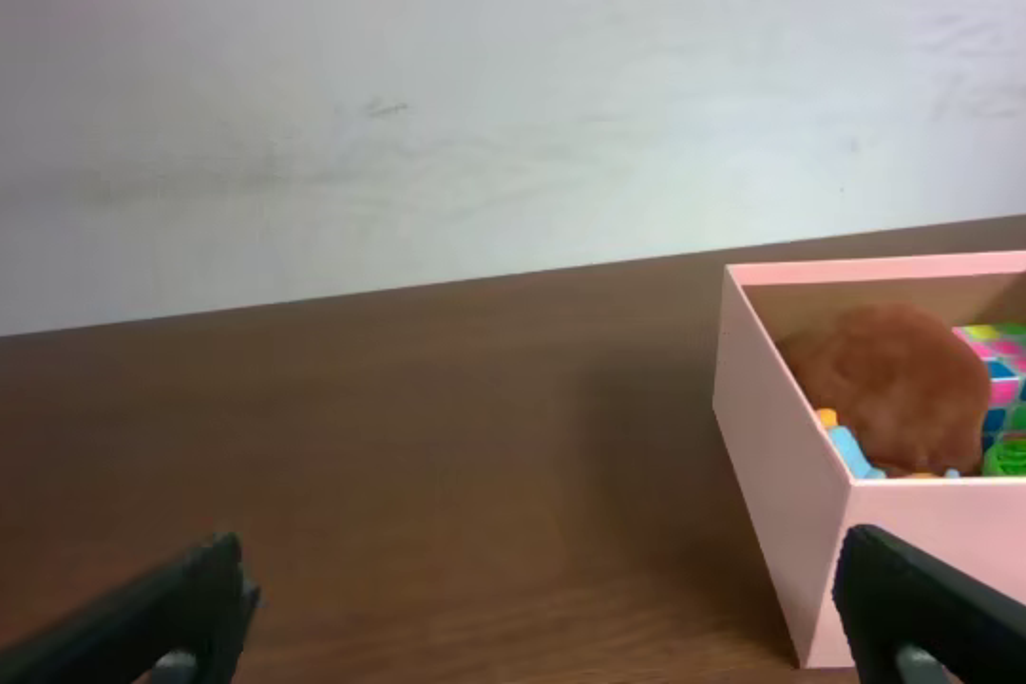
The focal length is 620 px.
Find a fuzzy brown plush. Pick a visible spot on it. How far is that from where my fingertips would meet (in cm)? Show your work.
Where the fingertips would meet: pixel (543, 562), depth ≈ 9.5 cm
Fuzzy brown plush: pixel (882, 363), depth ≈ 32.0 cm
Forward = object depth - fingertip depth = 32.0 - 9.5 = 22.5 cm
Right of the fingertips ≈ 17.4 cm
Down from the fingertips ≈ -2.3 cm
Distance = √(forward² + right² + down²) = √(22.5² + 17.4² + (-2.3)²) = 28.5 cm
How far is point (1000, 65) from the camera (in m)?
0.606
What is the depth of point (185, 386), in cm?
48.5
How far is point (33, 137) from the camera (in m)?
0.515
